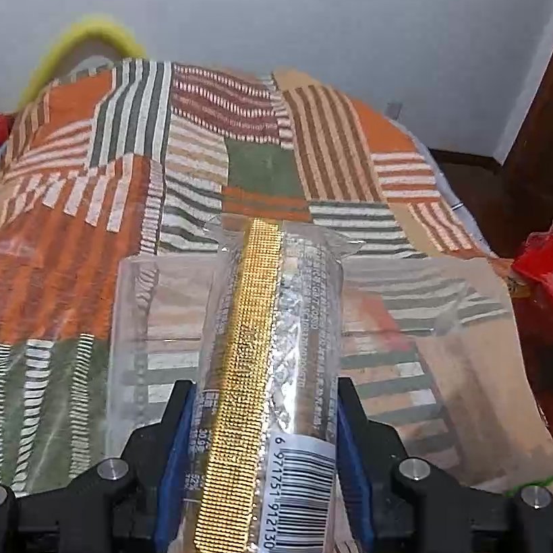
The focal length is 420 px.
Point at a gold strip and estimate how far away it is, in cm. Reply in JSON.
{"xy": [225, 514], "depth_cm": 8.5}
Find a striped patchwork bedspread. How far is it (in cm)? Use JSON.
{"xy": [1, 249], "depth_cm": 28.6}
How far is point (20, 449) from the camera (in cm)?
19.6
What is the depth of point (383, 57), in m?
1.505
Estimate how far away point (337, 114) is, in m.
0.646
